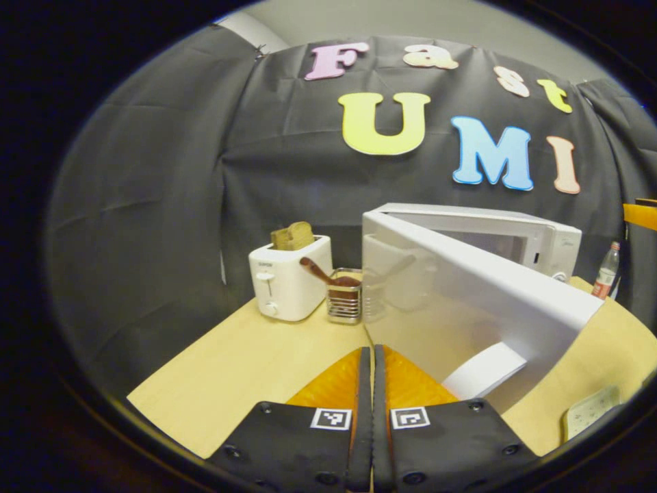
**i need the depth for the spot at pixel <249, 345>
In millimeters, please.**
I'd say 392 millimeters.

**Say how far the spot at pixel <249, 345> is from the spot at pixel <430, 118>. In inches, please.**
They're about 38.9 inches apart.

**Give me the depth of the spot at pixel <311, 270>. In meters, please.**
Maybe 0.402 meters.

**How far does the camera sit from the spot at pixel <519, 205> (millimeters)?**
Maybe 621 millimeters.

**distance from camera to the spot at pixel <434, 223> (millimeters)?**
Maybe 333 millimeters.

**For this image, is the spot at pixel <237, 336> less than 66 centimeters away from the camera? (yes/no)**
yes

